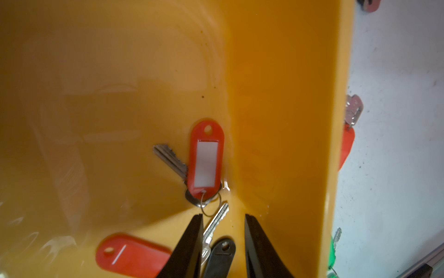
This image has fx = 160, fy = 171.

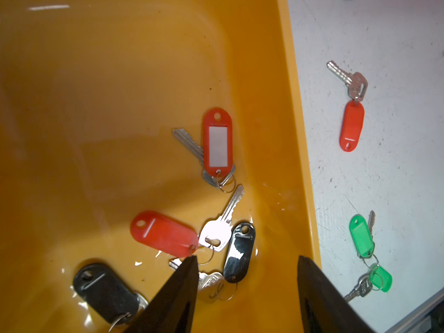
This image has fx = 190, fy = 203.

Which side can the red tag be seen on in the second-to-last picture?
Left
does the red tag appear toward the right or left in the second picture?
Right
